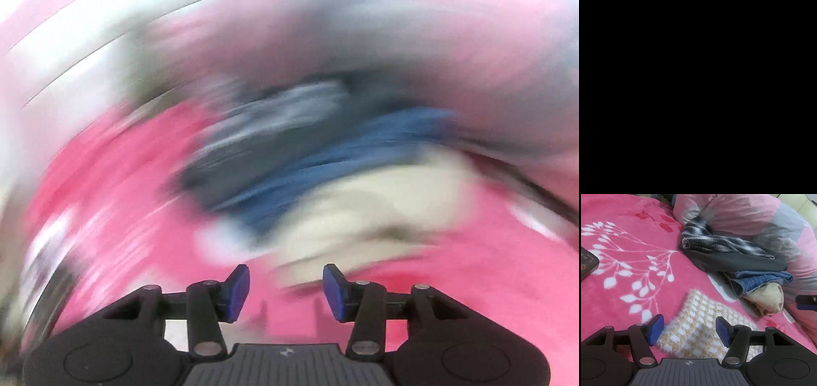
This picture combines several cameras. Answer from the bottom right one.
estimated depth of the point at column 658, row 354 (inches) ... 5
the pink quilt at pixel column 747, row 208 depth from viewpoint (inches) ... 15
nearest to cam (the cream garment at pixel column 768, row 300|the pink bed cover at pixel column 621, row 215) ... pink bed cover
